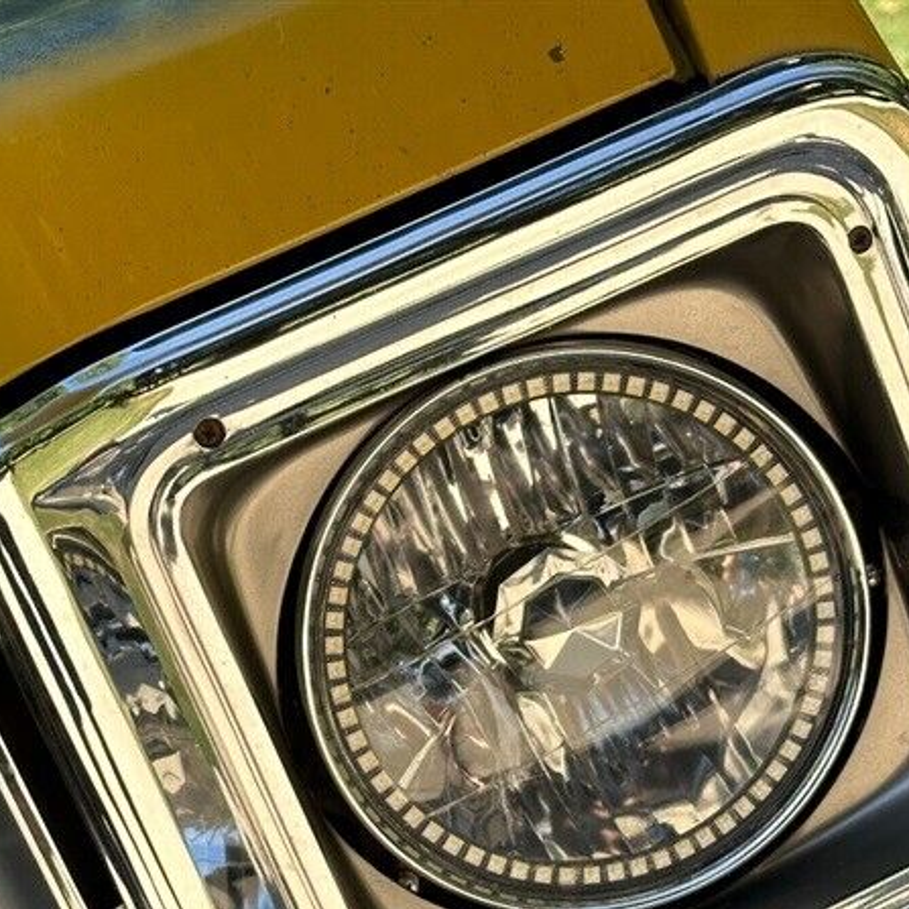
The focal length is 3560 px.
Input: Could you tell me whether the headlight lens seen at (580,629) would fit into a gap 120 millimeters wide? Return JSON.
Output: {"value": false}
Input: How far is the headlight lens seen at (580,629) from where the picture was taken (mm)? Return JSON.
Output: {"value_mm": 1042}
